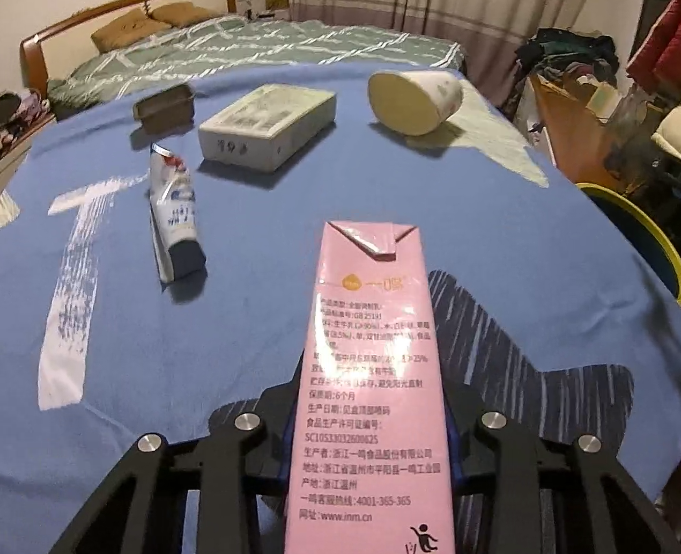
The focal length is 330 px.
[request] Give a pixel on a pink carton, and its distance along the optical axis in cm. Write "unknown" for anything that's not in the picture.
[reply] (371, 382), 8.6 cm
